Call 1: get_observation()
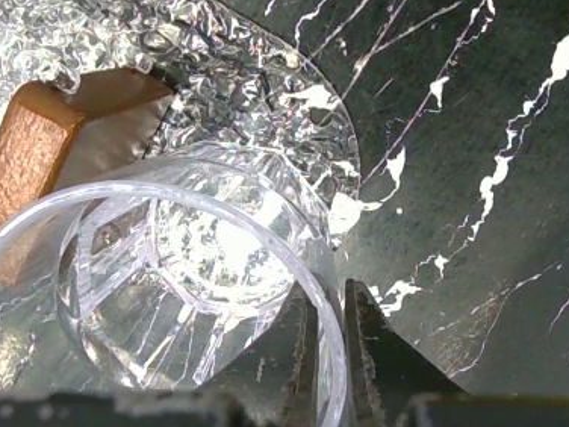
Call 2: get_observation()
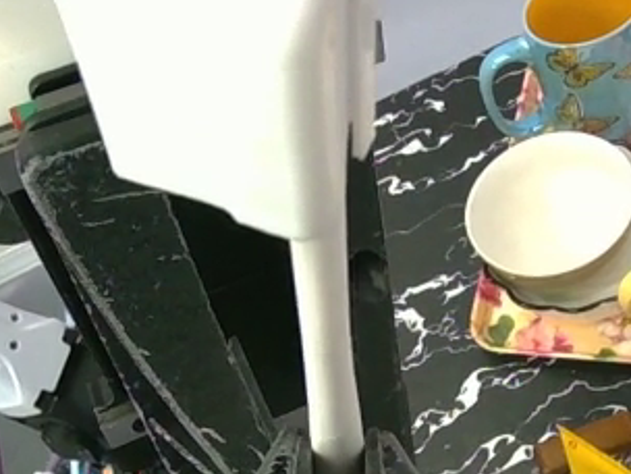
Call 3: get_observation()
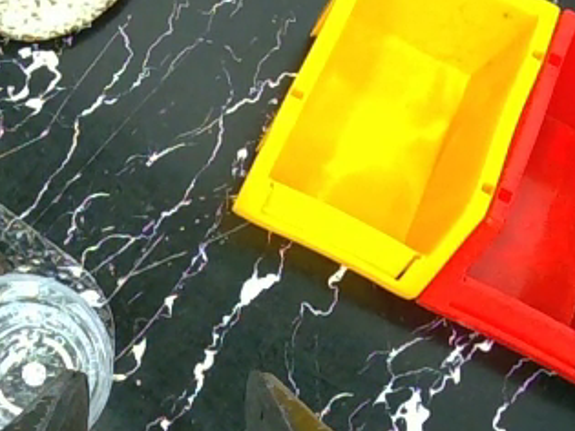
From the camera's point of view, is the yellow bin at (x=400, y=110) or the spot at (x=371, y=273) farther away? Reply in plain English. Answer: Between the spot at (x=371, y=273) and the yellow bin at (x=400, y=110), the greater distance from the camera belongs to the yellow bin at (x=400, y=110).
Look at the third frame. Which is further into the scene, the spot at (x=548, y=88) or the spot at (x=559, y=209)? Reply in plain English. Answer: Comparing how far the spot at (x=548, y=88) and the spot at (x=559, y=209) are from the camera, the farther is the spot at (x=559, y=209).
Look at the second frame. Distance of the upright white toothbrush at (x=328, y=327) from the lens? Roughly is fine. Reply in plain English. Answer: The upright white toothbrush at (x=328, y=327) sits 0.11 meters from the camera.
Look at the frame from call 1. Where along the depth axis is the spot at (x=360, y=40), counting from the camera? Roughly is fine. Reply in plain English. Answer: Along the camera's viewing axis, the spot at (x=360, y=40) is 0.22 meters out.
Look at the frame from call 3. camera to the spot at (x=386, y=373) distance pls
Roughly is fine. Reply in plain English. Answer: From the lens, the spot at (x=386, y=373) is about 0.44 meters away.
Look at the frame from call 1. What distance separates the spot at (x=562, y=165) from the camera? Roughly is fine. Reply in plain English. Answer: From where the picture was taken, the spot at (x=562, y=165) is about 0.22 meters away.
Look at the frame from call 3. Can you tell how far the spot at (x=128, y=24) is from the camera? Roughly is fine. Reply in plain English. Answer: Measured from the camera, the spot at (x=128, y=24) is 0.46 meters away.
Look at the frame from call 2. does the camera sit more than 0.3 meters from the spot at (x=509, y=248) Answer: yes
